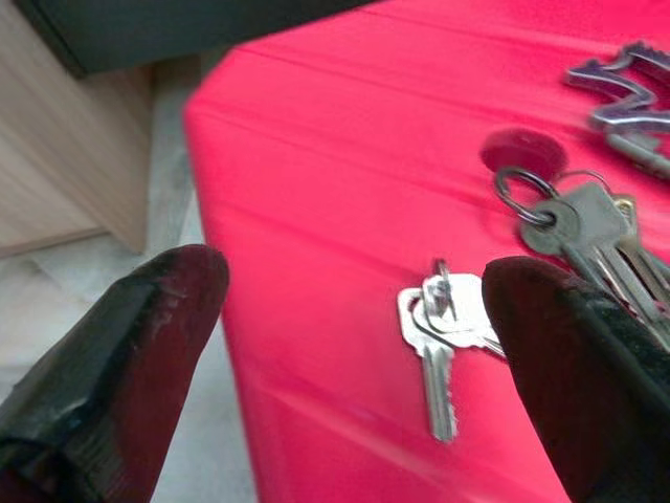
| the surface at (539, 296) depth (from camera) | 8.0 cm. |
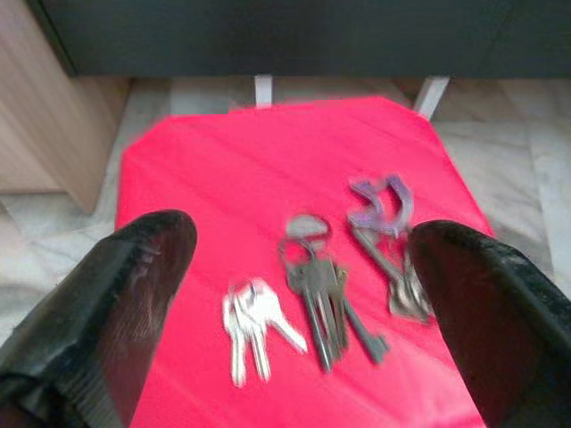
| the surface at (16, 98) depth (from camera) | 53.1 cm. |
